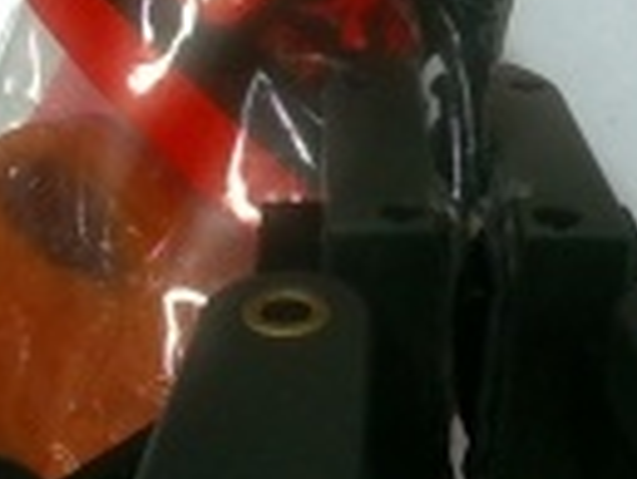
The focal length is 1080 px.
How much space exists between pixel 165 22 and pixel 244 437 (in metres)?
0.065

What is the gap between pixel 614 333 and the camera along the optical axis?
73mm

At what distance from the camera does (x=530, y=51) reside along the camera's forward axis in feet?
0.690

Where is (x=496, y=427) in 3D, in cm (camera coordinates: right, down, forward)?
(1.3, 1.4, 8.2)

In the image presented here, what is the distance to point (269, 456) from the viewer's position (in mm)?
60

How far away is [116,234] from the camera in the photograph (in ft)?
0.366

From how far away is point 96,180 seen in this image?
11.5cm

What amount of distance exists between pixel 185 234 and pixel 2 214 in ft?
0.082

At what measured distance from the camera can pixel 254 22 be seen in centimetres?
10.8

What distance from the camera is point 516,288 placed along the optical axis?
0.077 metres

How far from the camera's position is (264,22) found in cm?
10.7

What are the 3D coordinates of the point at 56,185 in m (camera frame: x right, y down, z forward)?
(-0.029, -0.006, 0.118)

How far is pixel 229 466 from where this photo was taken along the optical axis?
2.34 inches

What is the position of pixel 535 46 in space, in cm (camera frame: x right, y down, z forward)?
(4.3, -3.9, 21.1)
